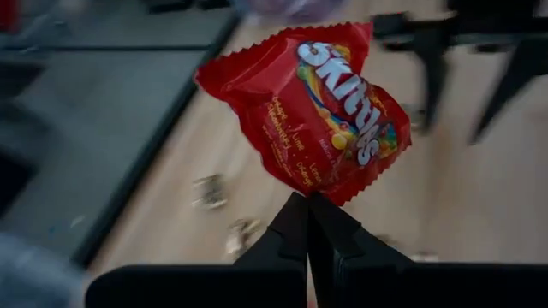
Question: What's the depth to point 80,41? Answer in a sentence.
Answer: The camera is separated from point 80,41 by 302.4 centimetres.

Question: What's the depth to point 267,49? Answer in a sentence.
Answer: The camera is separated from point 267,49 by 9.9 centimetres.

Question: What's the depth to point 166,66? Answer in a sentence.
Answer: The camera is separated from point 166,66 by 226.2 centimetres.

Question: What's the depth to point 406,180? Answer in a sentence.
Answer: The camera is separated from point 406,180 by 30.9 centimetres.

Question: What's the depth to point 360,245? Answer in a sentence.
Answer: The camera is separated from point 360,245 by 6.4 centimetres.

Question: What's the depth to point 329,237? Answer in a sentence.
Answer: The camera is separated from point 329,237 by 7.0 centimetres.

